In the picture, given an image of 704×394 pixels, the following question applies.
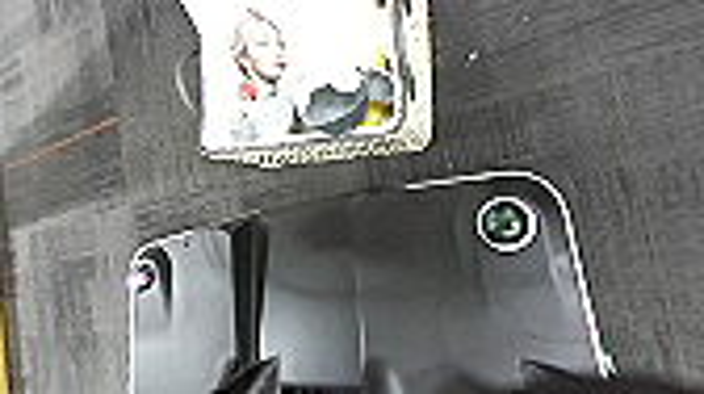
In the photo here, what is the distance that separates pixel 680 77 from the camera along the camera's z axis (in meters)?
0.520

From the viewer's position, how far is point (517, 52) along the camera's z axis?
61.4 centimetres

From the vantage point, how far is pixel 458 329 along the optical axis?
0.376m

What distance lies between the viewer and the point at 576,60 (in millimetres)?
578

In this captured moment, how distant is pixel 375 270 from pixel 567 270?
0.193m

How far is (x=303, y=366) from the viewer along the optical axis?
0.476m

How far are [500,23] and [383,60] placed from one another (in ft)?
0.728

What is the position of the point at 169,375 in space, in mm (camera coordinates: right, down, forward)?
(-258, 262, 545)

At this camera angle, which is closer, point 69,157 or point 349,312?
point 349,312

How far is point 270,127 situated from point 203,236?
0.217m

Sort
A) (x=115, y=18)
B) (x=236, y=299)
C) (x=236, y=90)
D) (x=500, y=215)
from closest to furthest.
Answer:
(x=500, y=215), (x=236, y=299), (x=236, y=90), (x=115, y=18)

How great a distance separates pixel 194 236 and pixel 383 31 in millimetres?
437

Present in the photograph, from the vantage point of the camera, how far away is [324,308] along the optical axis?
18.92 inches

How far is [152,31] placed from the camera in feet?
3.196

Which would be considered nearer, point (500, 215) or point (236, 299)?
point (500, 215)

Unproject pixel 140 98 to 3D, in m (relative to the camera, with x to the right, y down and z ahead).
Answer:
(-0.553, -0.279, 0.999)

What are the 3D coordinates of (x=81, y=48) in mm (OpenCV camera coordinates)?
(-795, -465, 1110)

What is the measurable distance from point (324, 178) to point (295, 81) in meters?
0.244

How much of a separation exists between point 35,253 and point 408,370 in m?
1.399

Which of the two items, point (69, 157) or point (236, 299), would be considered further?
point (69, 157)

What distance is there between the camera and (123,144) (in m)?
1.033

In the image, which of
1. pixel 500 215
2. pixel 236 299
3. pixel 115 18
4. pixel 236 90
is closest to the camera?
pixel 500 215

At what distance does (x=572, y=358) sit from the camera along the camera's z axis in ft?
1.085
